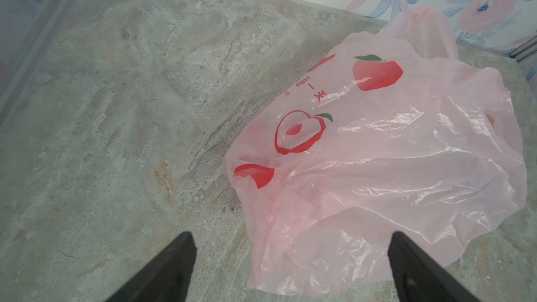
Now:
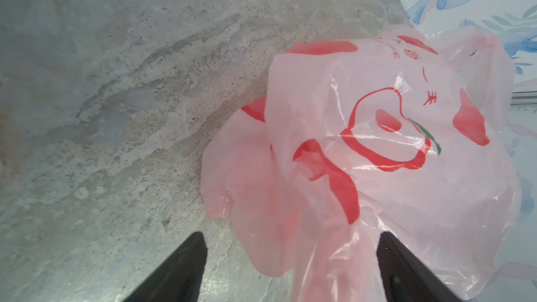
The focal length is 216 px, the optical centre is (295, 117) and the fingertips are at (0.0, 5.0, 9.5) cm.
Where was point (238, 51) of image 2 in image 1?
[248, 118]
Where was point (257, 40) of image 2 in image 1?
[257, 107]
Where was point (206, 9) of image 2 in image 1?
[227, 107]
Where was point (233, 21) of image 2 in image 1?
[241, 105]
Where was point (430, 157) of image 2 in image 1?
[327, 127]
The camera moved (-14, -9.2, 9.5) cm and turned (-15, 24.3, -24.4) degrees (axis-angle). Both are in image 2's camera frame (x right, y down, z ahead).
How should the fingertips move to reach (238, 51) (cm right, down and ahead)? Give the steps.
Same point in image 1: (248, 118)
Lens distortion: small
Corrected for the turn = (248, 118) rotated by (15, -24.3, 24.4) degrees = (151, 6)
Parallax in x = 151 − 238 = -87 px
Pixels from centre = 151 − 295 = -144 px
Depth = (focal length × move right − pixels from centre × move ahead) / parallax = (216 × (-14) − (-144) × 9.5) / (-87) = (-3024 − (-1368)) / (-87) = -1656 / (-87) = 19.0 cm
Right of the camera ≈ -5.0 cm
Down from the camera ≈ -5.4 cm
From the fingertips = (right, down, depth) − fingertips = (-5.0, -5.4, 19.0) − (0.0, 5.0, 9.5) = (-5.0, -10.4, 9.5) cm
Would the fingertips close on that exact spot? no
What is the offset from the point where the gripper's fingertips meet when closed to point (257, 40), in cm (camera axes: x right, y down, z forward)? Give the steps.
Same point in image 1: (257, 107)
Lens distortion: small
Corrected for the turn = (257, 107) rotated by (15, -24.3, 24.4) degrees = (168, 0)
Parallax in x = 168 − 257 = -89 px
Pixels from centre = 168 − 295 = -127 px
Depth = (focal length × move right − pixels from centre × move ahead) / parallax = (216 × (-14) − (-127) × 9.5) / (-89) = (-3024 − (-1206.5)) / (-89) = -1817.5 / (-89) = 20.4 cm
Right of the camera ≈ -3.6 cm
Down from the camera ≈ -6.8 cm
From the fingertips = (right, down, depth) − fingertips = (-3.6, -6.8, 20.4) − (0.0, 5.0, 9.5) = (-3.6, -11.8, 10.9) cm
Would the fingertips close on that exact spot? no
